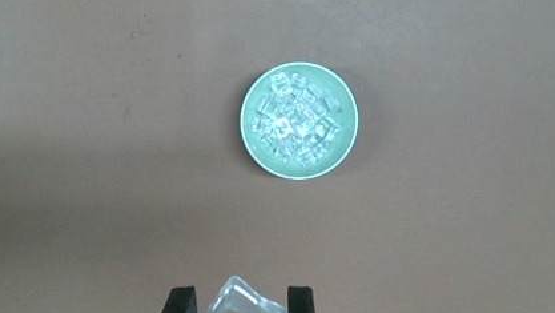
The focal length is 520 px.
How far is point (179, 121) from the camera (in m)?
0.634
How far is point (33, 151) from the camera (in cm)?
63.2
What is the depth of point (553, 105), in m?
0.649
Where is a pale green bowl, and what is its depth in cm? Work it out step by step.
Location: (317, 75)
Edges: (257, 163), (341, 79)
Apparent size = √((341 − 257)² + (163 − 79)²) = 119 px
Real size ≈ 13.8 cm
Depth = focal length × real size ÷ apparent size = 520 × 13.8 ÷ 119 = 60.3 cm
